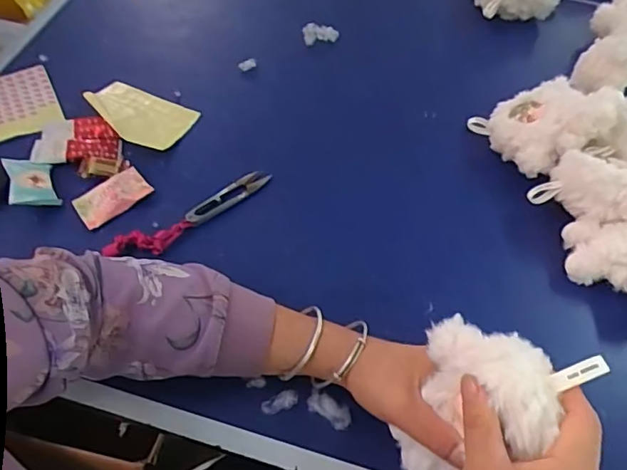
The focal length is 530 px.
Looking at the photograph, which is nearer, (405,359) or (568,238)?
(405,359)

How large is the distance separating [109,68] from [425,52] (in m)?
0.425

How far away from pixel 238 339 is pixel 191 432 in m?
0.086

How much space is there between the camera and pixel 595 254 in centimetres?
52.0

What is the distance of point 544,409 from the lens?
0.325 m

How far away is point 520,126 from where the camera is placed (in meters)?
0.583

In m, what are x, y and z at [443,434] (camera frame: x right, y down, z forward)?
(0.090, 0.139, 0.370)

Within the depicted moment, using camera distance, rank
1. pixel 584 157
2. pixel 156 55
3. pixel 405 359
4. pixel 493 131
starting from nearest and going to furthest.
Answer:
pixel 405 359 < pixel 584 157 < pixel 493 131 < pixel 156 55

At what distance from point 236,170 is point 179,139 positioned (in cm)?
7.1

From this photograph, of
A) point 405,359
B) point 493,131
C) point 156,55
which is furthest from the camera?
point 156,55

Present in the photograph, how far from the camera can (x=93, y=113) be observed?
59.8cm

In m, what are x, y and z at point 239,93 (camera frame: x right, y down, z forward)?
(-0.091, -0.175, 0.659)

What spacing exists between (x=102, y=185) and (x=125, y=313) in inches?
7.22

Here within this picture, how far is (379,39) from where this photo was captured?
2.381 feet

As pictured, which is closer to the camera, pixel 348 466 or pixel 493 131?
pixel 348 466

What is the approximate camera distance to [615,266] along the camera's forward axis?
0.509 meters

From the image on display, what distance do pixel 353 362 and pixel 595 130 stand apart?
0.359 metres

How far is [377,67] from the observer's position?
2.308ft

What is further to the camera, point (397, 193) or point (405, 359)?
point (397, 193)

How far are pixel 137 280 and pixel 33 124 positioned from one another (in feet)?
0.945

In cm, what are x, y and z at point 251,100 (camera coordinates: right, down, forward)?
(-7.6, -16.7, 65.9)

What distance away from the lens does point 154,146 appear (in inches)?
22.95

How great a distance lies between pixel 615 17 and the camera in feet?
2.332
